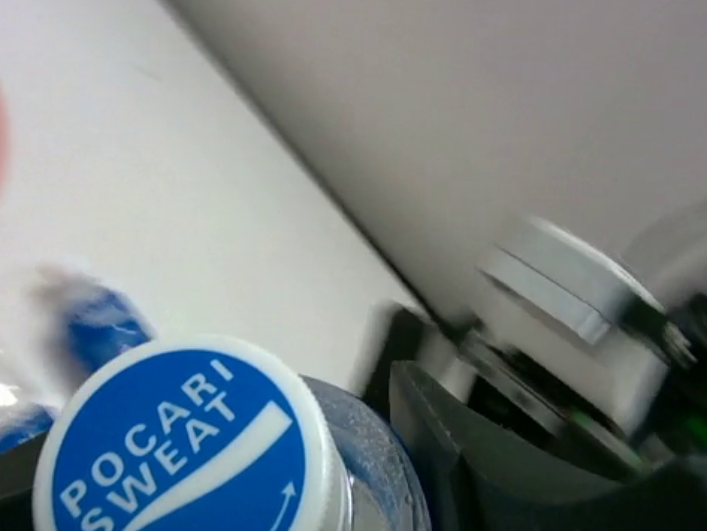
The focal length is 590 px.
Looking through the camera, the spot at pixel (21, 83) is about 22.9in away.
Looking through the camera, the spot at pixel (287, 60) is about 30.6in away.
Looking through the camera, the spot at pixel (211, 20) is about 32.0in away.
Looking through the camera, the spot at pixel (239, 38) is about 31.6in away.
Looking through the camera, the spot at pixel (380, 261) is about 30.7in away.
